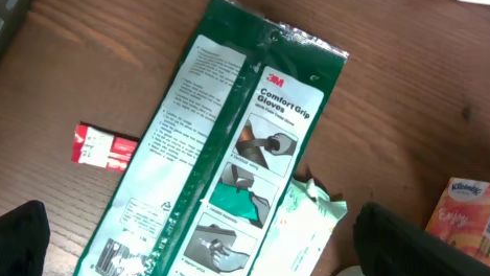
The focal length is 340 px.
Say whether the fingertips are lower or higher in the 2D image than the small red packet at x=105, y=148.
Lower
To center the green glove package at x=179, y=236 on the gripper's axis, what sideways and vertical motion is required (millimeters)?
16 millimeters left; 154 millimeters down
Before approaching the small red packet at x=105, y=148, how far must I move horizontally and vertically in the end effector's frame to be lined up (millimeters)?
84 millimeters left; 100 millimeters down
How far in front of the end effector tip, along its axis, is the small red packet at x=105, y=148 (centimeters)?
Approximately 18.3 centimeters
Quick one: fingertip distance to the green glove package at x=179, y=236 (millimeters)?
Approximately 205 millimeters
